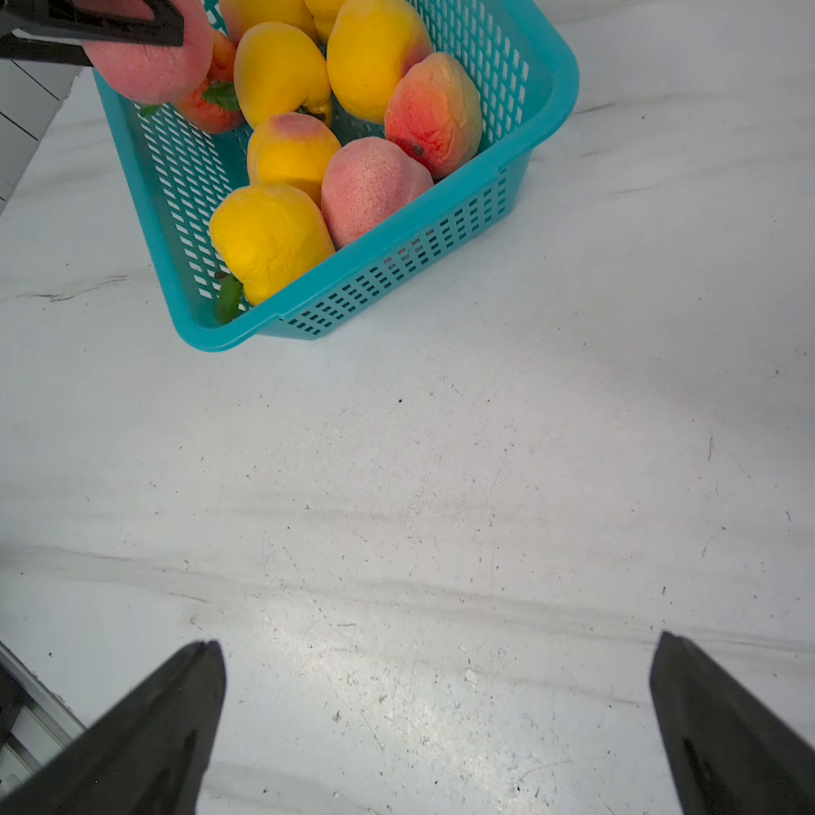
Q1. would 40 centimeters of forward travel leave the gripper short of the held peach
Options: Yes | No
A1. No

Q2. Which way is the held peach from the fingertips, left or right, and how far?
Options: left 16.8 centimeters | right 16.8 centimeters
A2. left 16.8 centimeters

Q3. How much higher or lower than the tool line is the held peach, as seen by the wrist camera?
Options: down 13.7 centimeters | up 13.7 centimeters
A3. up 13.7 centimeters

